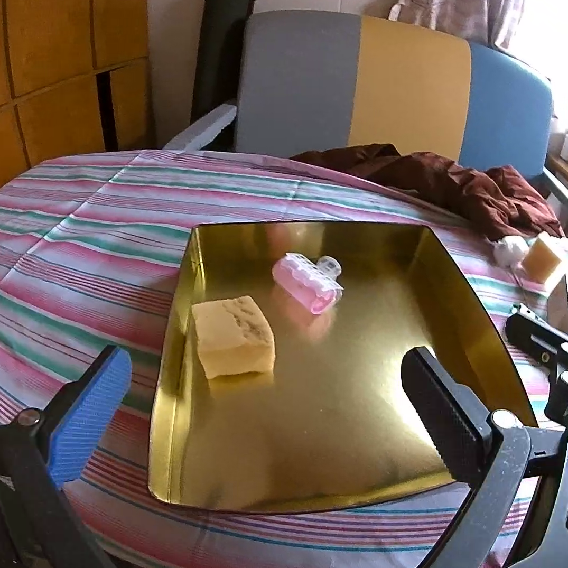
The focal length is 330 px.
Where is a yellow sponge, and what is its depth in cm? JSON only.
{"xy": [234, 343], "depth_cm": 24.2}
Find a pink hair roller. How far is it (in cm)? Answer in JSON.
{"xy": [308, 282], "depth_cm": 30.4}
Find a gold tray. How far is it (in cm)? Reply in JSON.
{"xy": [320, 480], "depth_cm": 19.0}
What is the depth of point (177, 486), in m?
0.18
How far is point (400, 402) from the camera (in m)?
0.24
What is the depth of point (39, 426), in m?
0.06
